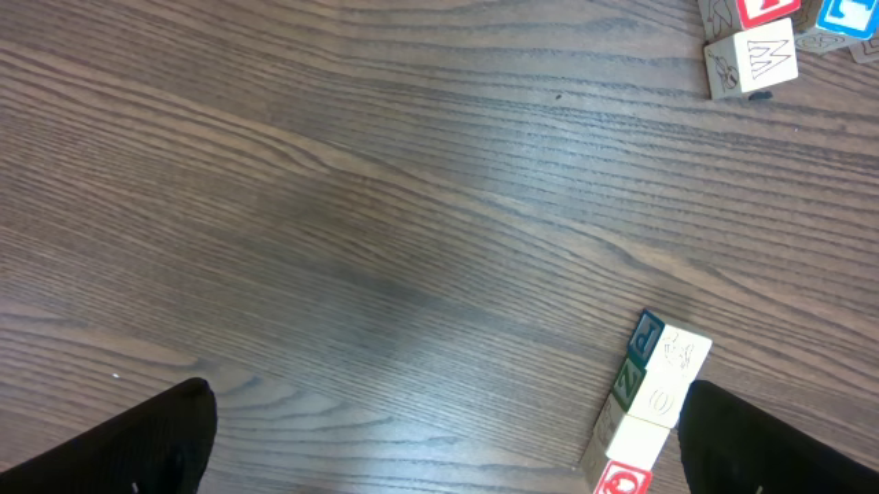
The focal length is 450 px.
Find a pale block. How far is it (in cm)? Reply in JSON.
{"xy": [749, 59], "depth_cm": 22.8}
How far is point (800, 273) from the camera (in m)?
0.28
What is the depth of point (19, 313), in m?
0.29
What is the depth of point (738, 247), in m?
0.28
